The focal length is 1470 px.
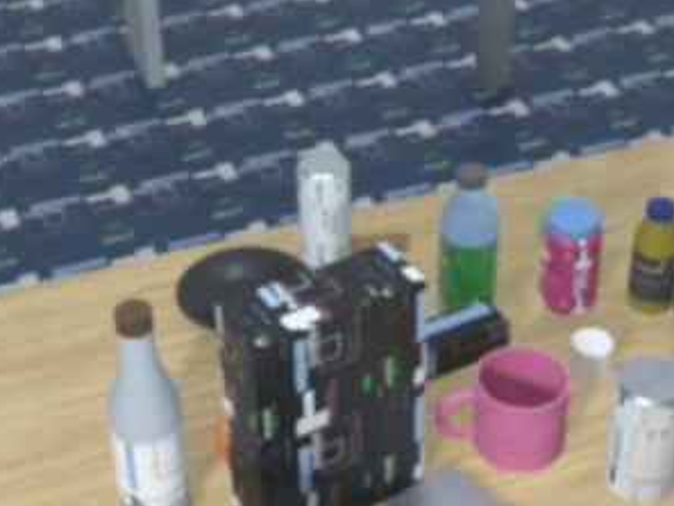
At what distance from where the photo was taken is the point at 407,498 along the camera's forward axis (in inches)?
51.14

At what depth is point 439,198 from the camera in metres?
1.679

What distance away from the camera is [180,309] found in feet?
4.913

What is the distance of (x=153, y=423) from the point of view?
3.939ft

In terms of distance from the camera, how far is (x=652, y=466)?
1.269 metres

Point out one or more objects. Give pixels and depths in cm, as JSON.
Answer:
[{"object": "box", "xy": [323, 395], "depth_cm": 119.4}, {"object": "cylinder", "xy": [591, 357], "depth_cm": 140.3}, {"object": "bottle", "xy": [468, 241], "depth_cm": 143.0}]

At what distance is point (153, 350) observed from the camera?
1.182m
